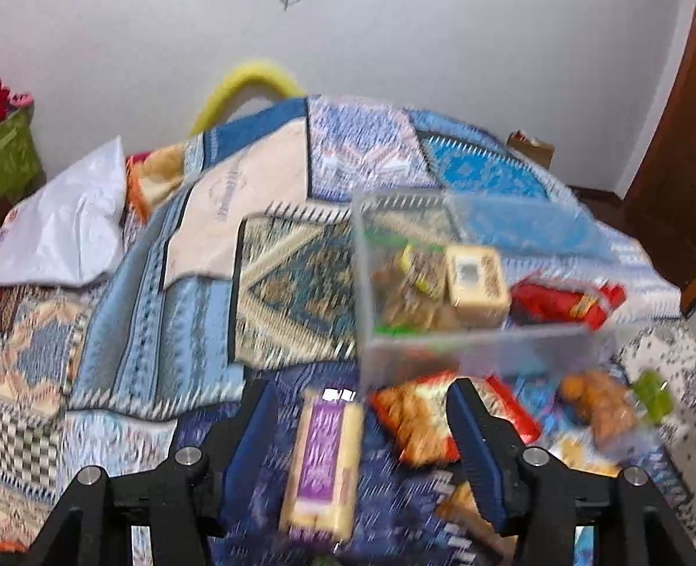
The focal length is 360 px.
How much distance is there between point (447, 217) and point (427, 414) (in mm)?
248

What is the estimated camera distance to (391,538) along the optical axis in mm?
176

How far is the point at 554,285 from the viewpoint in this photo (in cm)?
27.5

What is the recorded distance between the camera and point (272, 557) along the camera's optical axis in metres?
0.166

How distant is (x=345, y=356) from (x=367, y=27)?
123.9 cm

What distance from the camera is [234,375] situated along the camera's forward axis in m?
0.260

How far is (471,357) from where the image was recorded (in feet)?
0.767

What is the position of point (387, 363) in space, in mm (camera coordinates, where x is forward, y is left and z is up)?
(230, -26, -52)

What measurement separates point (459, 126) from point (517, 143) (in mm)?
766

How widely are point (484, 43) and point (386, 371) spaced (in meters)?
1.439

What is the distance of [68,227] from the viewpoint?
56.3 centimetres

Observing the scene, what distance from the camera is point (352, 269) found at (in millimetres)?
348

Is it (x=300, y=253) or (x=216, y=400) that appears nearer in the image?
(x=216, y=400)

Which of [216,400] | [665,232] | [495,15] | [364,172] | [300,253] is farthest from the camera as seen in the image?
[665,232]

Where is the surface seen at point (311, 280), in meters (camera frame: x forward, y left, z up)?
(0.347, 0.035, 0.002)

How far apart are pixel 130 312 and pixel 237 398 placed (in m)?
0.177

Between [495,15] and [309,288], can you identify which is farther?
[495,15]

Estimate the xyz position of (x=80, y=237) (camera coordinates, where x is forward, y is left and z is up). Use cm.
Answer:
(56.4, 53.1, 9.4)

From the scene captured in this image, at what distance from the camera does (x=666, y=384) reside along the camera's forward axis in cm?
20.1

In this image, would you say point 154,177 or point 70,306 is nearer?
point 70,306

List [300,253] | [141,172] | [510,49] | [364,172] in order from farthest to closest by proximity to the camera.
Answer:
[510,49] → [141,172] → [364,172] → [300,253]

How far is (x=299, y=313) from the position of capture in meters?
0.317

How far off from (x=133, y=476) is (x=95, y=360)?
278mm
